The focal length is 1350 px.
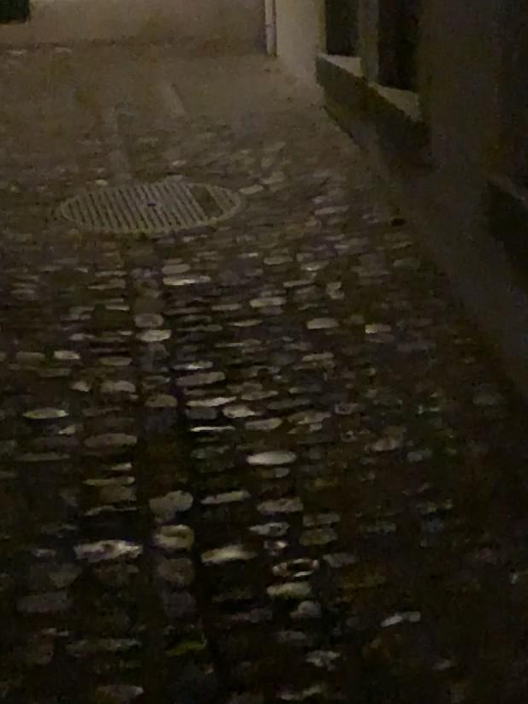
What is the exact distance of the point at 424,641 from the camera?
2.25m

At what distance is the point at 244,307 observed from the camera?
3907mm

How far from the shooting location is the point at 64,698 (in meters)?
2.15

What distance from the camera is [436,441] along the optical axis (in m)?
2.97

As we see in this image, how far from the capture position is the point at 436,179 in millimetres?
3971

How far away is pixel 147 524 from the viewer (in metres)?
2.70

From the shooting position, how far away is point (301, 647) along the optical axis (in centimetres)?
227

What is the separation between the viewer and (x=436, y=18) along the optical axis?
385 cm

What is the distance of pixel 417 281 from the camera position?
4.02m
